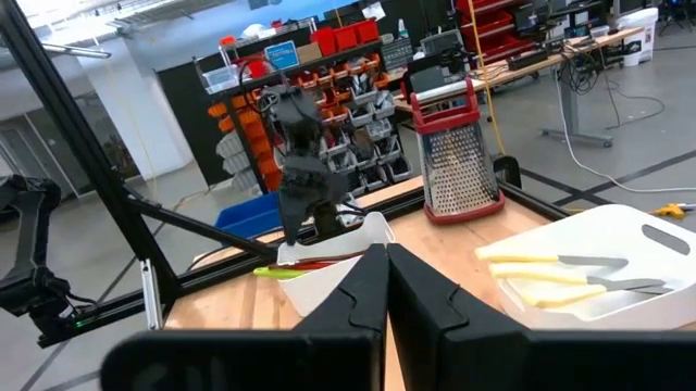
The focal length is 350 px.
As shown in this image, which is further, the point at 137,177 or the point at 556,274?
the point at 137,177

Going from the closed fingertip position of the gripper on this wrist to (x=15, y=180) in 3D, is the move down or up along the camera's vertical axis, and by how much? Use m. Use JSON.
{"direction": "up", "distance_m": 0.052}

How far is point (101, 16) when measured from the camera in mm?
3968

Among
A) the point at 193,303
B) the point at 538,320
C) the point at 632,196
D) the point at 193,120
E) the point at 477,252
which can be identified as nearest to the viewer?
the point at 538,320

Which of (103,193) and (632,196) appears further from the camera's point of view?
(632,196)

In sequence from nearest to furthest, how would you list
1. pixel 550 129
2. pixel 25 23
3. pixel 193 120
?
pixel 25 23 < pixel 550 129 < pixel 193 120

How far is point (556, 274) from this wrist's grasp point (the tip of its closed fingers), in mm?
368

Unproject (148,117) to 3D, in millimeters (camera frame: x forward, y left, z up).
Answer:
(4534, 2608, 1040)

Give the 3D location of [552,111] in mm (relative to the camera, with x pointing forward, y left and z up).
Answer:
(3675, -2148, 912)

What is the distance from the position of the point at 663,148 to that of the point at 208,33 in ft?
15.31

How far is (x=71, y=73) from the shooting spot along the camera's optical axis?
4270 millimetres

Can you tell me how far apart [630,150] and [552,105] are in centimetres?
156.7

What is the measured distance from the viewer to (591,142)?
9.084ft

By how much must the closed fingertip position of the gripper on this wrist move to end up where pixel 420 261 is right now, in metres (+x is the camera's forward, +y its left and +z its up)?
(-0.018, -0.008, 0.002)

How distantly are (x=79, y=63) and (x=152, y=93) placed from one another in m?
0.87

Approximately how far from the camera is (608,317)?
33.9cm

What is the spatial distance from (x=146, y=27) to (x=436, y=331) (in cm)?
525.9

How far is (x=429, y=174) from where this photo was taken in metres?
0.68

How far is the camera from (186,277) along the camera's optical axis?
78.0cm

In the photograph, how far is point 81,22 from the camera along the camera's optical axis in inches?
154.33

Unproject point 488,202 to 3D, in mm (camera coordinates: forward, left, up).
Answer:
(667, -266, -9)

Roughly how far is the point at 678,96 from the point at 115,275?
16.715 feet

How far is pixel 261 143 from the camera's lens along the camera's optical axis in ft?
8.36

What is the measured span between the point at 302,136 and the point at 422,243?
297 mm

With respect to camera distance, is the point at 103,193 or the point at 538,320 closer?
the point at 538,320

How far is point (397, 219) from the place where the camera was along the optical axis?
2.526 feet

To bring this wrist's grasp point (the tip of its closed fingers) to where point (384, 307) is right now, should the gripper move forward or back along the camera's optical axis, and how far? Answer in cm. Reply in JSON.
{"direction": "back", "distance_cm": 4.3}
